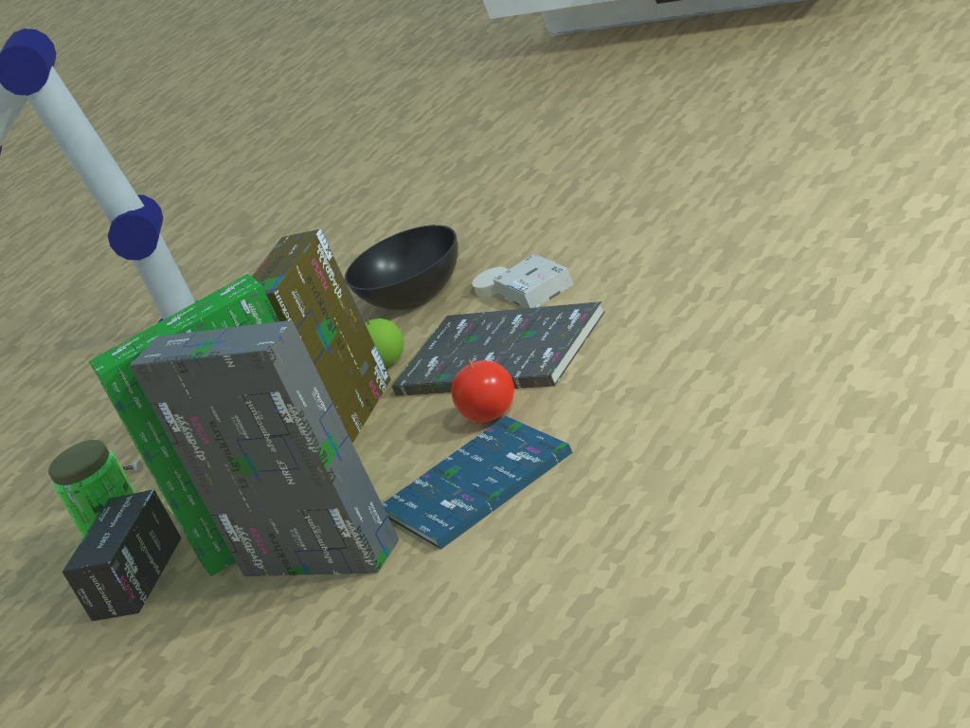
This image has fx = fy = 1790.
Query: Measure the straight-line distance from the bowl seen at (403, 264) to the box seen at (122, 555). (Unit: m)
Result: 0.68
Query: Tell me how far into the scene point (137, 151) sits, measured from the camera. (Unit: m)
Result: 3.51
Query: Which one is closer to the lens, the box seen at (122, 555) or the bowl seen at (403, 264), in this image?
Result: box
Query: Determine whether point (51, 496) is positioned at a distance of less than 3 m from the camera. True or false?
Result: True
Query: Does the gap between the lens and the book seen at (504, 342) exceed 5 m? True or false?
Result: False
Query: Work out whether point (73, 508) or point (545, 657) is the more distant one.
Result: point (73, 508)
